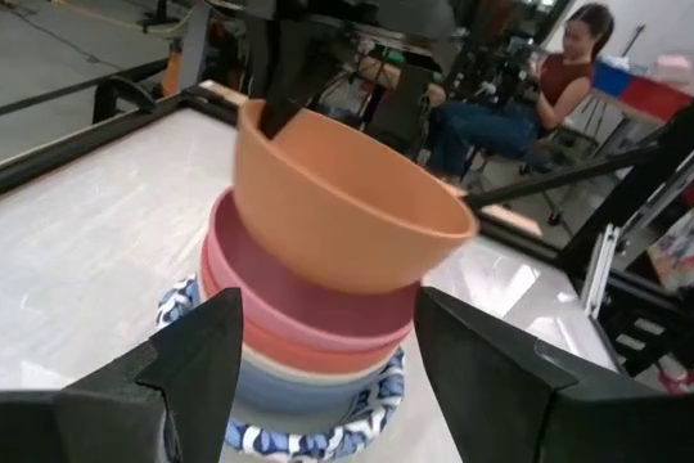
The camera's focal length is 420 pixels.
Between the pink bowl at pixel <330, 320> and the orange bowl at pixel <359, 220>, the object the gripper's fingertips would have to travel a shorter distance to reach is the orange bowl.
Carrying the orange bowl at pixel <359, 220> to the blue-patterned bowl at pixel <253, 436> means a horizontal move to the left in the frame.
Gripper direction (vertical, image) to get away from the blue-patterned bowl at pixel <253, 436>: up.
